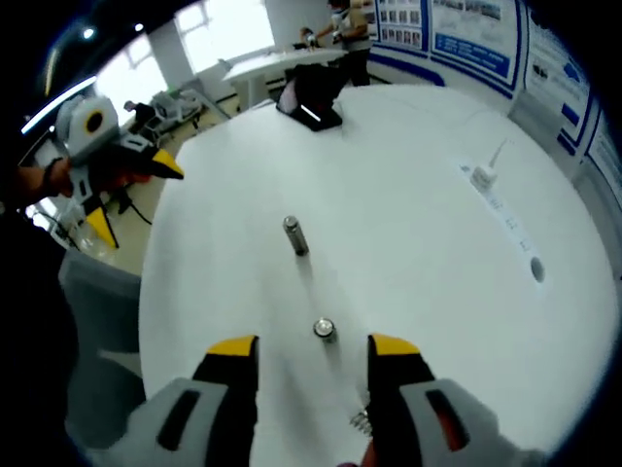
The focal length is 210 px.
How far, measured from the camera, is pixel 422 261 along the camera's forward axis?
205mm

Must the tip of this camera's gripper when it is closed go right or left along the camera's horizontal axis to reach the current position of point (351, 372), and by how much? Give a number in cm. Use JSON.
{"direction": "right", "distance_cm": 3.0}

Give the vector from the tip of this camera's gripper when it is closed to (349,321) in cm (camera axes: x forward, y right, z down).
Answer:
(6.0, 3.0, 1.6)

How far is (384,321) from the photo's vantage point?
17.9 centimetres

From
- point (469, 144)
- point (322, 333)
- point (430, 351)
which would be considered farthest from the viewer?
point (469, 144)

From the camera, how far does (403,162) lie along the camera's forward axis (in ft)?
0.957

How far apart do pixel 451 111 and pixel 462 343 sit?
23.45 inches

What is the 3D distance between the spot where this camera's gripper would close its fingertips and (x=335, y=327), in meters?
0.065

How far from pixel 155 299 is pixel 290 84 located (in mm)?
556

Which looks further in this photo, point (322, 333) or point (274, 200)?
point (274, 200)

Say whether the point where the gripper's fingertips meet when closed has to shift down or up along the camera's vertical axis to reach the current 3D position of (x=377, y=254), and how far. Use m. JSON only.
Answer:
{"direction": "up", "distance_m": 0.047}

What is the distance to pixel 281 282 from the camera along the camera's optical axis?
21.8 centimetres

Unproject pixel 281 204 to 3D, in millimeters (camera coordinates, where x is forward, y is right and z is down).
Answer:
(278, -46, -50)

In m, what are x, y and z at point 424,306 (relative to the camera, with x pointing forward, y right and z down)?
(0.179, 0.112, 0.067)

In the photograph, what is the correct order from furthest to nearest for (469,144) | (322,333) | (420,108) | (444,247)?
1. (420,108)
2. (469,144)
3. (444,247)
4. (322,333)

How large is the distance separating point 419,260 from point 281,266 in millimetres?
156

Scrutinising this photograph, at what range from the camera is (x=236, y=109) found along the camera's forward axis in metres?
2.539

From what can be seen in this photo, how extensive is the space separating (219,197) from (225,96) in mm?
4256

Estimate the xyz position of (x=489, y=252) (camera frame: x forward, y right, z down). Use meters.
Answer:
(0.191, 0.226, 0.015)

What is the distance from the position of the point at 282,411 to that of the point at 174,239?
29.3cm

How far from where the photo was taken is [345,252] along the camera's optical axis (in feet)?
0.739

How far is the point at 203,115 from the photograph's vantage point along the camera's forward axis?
2779 mm

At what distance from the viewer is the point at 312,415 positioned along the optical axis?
0.139 meters

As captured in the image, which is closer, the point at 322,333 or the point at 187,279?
the point at 322,333

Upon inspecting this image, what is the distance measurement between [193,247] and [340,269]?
0.212 meters

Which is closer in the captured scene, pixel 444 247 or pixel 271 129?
pixel 444 247

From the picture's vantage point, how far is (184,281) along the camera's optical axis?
0.774ft
